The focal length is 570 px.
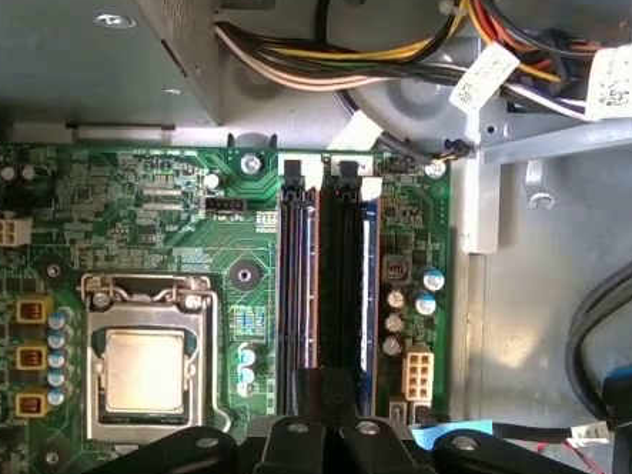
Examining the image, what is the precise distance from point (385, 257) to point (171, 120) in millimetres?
97

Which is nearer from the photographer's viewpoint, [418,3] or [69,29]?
[69,29]

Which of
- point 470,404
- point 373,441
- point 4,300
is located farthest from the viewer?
point 470,404

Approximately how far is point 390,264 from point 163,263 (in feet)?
0.289

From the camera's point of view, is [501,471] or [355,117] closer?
[501,471]

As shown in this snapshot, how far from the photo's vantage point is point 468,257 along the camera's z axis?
0.239 metres

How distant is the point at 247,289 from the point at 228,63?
0.299 ft

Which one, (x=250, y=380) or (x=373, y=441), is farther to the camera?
(x=250, y=380)

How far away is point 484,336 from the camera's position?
0.816 feet

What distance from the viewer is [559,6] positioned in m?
0.190

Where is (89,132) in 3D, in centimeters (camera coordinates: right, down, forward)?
(-9.0, -4.2, 21.7)

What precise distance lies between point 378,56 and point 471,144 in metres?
0.052

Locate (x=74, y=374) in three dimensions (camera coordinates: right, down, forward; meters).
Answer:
(-0.094, 0.054, 0.215)

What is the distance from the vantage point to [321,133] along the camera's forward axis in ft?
0.751

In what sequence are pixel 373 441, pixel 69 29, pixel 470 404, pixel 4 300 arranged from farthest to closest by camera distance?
pixel 470 404, pixel 4 300, pixel 373 441, pixel 69 29

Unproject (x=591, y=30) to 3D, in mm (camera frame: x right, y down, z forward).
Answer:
(105, -79, 218)

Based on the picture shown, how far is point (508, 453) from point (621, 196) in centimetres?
18.1

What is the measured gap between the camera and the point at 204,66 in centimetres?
16.9

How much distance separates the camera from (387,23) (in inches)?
9.03

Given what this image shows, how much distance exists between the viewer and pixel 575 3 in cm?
18.7

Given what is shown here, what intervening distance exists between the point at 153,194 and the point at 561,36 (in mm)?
166

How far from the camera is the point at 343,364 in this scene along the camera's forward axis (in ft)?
0.677

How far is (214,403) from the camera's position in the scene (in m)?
0.221
